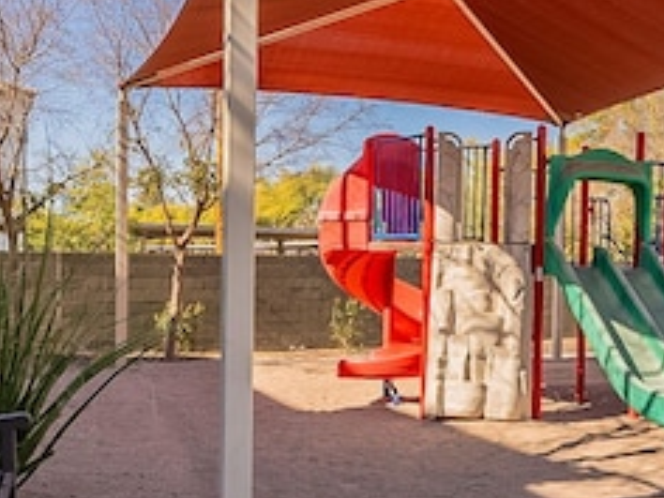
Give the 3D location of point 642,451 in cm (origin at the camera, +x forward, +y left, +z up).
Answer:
(699, -240, -156)

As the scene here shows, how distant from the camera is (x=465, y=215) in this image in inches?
384

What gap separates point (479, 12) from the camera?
373 inches

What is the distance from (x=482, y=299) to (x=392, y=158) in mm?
1966

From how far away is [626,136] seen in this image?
2566 centimetres

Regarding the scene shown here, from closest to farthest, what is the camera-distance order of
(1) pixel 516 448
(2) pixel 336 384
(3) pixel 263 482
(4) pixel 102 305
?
(3) pixel 263 482, (1) pixel 516 448, (2) pixel 336 384, (4) pixel 102 305

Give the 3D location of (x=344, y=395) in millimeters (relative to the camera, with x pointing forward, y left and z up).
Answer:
(9846, -155, -1547)

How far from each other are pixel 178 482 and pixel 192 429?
6.57 feet

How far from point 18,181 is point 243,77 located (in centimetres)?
1001

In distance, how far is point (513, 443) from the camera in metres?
7.37

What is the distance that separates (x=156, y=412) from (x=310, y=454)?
2178 mm

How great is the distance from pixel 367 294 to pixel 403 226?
2.94 feet

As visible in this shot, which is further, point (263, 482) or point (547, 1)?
point (547, 1)

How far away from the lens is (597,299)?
788 centimetres

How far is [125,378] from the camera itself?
1093cm

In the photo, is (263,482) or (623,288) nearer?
(263,482)

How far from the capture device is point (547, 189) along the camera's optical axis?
8368 millimetres

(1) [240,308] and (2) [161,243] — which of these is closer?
(1) [240,308]

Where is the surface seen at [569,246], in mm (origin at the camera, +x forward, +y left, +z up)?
(10413, -2701, 27)

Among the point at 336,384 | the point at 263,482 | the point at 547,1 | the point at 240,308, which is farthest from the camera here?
the point at 336,384

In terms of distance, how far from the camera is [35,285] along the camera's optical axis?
459cm

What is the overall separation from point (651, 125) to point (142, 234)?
55.8 feet

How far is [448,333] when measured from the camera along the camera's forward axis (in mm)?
8557
